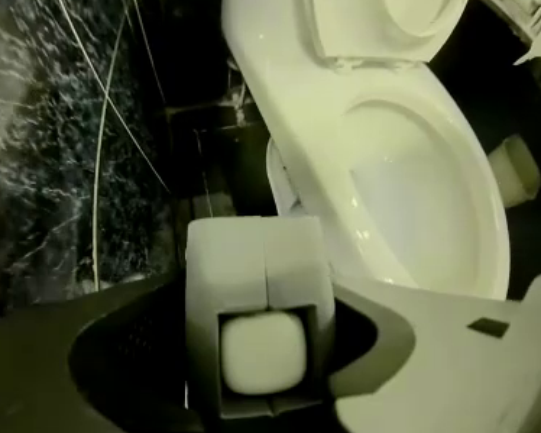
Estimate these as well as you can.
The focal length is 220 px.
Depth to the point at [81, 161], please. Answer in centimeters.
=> 13.9 cm
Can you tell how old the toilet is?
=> No, I can't tell its age from a photo.
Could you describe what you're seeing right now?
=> I'm looking down at a white toilet with its lid open, beside a dark veined surface with thin cables, with a pale blocky object between my gripper's jaws.
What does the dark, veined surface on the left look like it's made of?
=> Marble or similar stone
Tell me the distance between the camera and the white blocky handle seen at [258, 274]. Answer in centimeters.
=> 6.9 cm
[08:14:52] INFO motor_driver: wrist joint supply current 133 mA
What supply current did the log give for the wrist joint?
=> The log gave a wrist joint supply current of 133 mA.
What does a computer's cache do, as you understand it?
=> It keeps frequently used data close at hand so it can be fetched faster.
